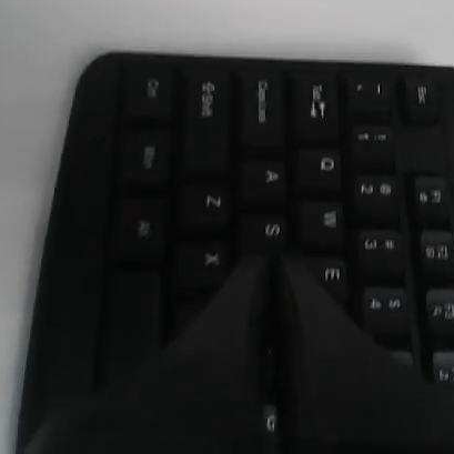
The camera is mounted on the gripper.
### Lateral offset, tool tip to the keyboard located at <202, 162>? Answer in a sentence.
For the fingers to line up with the keyboard located at <202, 162>, the hand should shift 2.1cm to the left.

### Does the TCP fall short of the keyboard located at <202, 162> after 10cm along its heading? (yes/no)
No.

